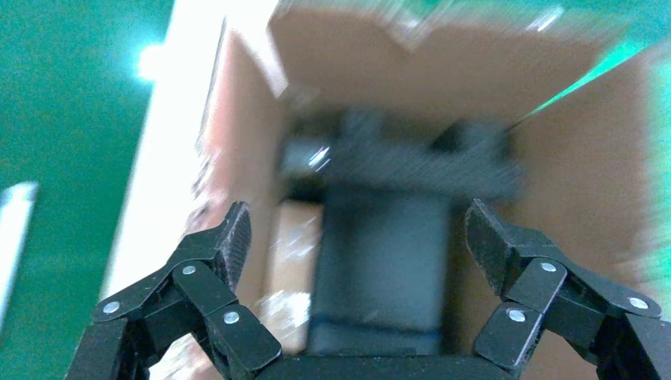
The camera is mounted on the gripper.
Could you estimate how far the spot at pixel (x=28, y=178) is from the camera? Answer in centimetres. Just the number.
42.6
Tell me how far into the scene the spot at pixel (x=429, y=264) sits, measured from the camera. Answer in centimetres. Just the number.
41.4
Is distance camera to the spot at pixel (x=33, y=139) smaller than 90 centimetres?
yes
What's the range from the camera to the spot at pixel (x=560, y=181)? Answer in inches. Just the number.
11.5
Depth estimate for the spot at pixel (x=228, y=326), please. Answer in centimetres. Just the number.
8.5
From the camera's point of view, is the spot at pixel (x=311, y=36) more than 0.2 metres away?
yes
